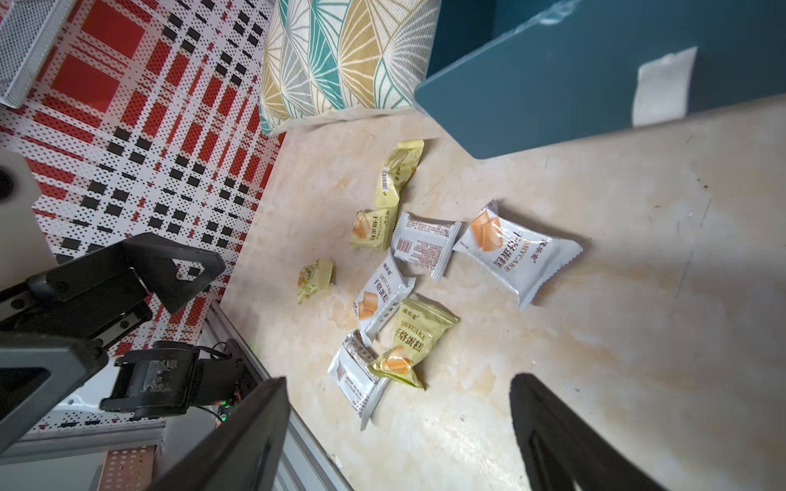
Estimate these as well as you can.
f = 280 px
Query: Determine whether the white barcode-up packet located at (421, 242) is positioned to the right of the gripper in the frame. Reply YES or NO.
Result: YES
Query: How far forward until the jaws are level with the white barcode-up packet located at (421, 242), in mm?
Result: 180mm from the fingertips.
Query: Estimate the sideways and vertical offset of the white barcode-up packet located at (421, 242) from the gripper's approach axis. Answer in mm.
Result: You'd move 24mm right and 34mm down.
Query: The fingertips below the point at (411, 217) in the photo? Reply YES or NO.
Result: YES.
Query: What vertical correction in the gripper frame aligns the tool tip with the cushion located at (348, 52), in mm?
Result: Move 124mm up.
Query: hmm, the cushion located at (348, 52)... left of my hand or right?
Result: left
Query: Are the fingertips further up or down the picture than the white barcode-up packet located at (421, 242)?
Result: In the picture, the fingertips appear further down.
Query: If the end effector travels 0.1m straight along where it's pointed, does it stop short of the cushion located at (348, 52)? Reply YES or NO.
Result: YES
